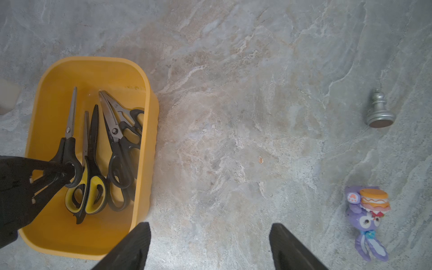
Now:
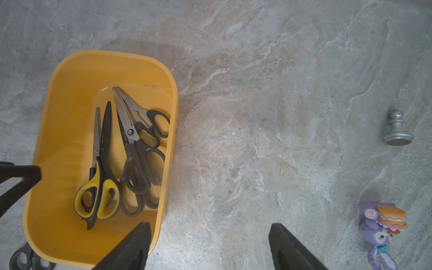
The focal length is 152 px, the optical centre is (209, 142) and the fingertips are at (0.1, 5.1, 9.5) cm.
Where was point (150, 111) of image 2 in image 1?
[133, 110]
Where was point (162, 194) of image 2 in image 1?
[137, 188]
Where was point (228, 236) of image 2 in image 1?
[211, 228]
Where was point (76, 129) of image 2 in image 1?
[65, 131]
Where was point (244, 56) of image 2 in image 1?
[221, 52]
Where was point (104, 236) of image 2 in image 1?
[93, 229]
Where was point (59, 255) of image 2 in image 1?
[51, 247]
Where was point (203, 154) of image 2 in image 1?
[184, 149]
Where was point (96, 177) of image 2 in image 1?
[85, 174]
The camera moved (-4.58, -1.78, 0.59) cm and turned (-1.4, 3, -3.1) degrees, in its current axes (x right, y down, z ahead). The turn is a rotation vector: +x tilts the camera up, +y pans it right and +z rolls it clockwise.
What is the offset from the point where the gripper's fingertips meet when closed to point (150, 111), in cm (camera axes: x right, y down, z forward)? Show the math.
Same point in image 1: (133, 110)
Lens distortion: small
With the camera's turn undone = (133, 110) rotated by (1.4, -3, 3.1) degrees = (124, 101)
Disparity in x = 124 − 150 = -26 px
Pixels from centre = 124 − 209 = -85 px
Depth = (focal length × move right − pixels from centre × move ahead) ÷ disparity = (152 × (-4.58) − (-85) × 0.59) ÷ (-26) = (-696.16 − (-50.15)) ÷ (-26) = -646.01 ÷ (-26) = 24.8 cm
Right of the camera ≈ -9.7 cm
Down from the camera ≈ -4.9 cm
From the fingertips = (right, down, depth) − fingertips = (-9.7, -4.9, 24.8) − (0.1, 5.1, 9.5) = (-9.8, -10.0, 15.3) cm
If I closed now, would that point be between the fingertips? no
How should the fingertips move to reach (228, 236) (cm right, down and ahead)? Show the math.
Same point in image 1: (211, 228)
Lens distortion: small
With the camera's turn undone = (211, 228) rotated by (1.4, -3, 3.1) degrees = (199, 223)
Disparity in x = 199 − 228 = -29 px
Pixels from centre = 199 − 209 = -10 px
Depth = (focal length × move right − pixels from centre × move ahead) ÷ disparity = (152 × (-4.58) − (-10) × 0.59) ÷ (-29) = (-696.16 − (-5.9)) ÷ (-29) = -690.26 ÷ (-29) = 23.8 cm
Right of the camera ≈ 3.0 cm
Down from the camera ≈ 13.7 cm
From the fingertips = (right, down, depth) − fingertips = (3.0, 13.7, 23.8) − (0.1, 5.1, 9.5) = (2.9, 8.6, 14.3) cm
If I closed now, would that point be between the fingertips? no
